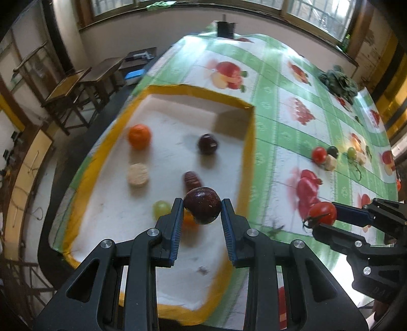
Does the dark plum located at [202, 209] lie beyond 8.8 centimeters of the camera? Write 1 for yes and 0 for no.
1
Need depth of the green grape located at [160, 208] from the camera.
17.2 centimeters
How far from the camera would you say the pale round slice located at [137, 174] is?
19.2 centimeters
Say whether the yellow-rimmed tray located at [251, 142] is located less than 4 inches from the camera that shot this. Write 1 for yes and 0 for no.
0
